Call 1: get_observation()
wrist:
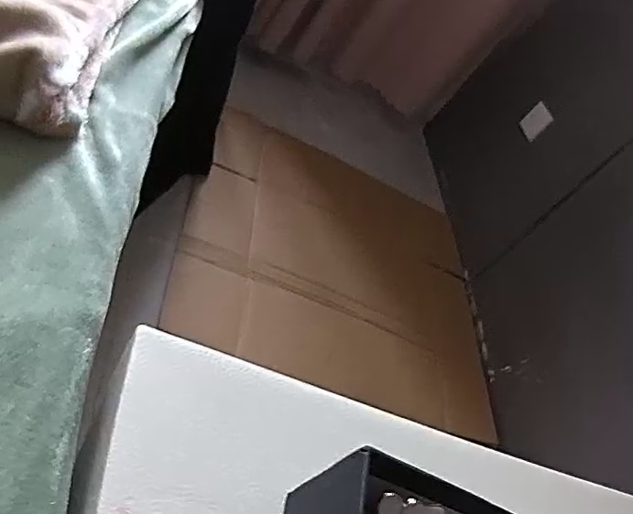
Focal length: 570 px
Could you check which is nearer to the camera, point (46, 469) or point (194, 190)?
point (46, 469)
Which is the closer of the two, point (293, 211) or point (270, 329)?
point (270, 329)
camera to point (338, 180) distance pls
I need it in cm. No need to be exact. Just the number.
133
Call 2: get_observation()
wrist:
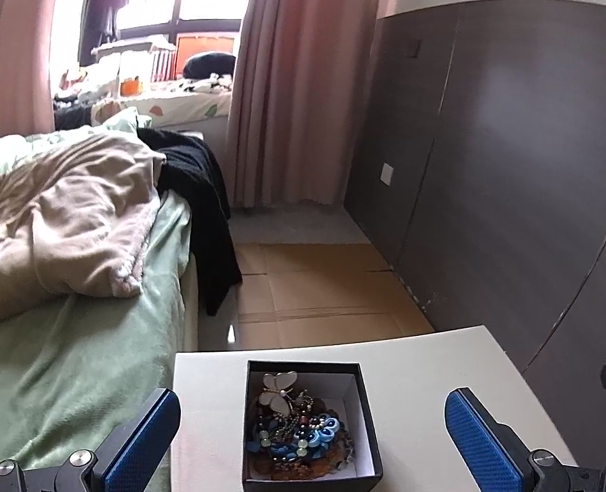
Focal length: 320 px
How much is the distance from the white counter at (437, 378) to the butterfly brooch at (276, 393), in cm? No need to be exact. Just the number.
21
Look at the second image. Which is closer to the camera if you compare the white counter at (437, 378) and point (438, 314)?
white counter at (437, 378)
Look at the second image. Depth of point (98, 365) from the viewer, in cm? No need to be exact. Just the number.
29
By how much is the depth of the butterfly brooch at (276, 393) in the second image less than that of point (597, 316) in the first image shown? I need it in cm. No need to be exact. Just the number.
70
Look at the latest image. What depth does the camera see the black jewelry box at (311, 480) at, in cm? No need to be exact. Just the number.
17
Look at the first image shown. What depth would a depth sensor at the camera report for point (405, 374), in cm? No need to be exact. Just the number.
101
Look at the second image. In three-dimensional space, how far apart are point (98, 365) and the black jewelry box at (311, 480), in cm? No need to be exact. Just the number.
27
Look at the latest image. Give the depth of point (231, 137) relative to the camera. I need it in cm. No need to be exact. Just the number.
147
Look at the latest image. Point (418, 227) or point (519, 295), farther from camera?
point (418, 227)
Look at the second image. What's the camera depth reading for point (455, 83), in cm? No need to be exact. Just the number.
92
